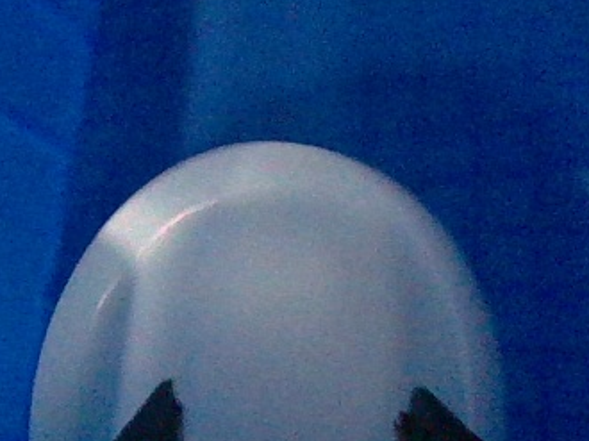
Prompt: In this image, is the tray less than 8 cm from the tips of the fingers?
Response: Nope

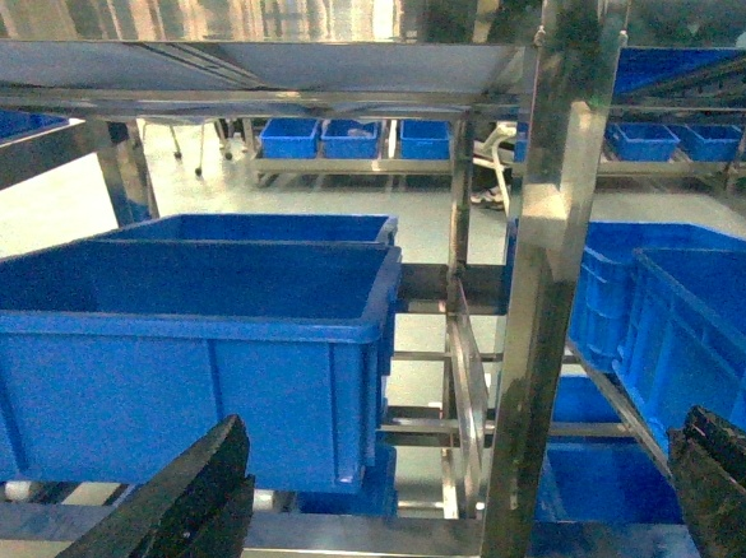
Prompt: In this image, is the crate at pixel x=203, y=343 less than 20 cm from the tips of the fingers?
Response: Nope

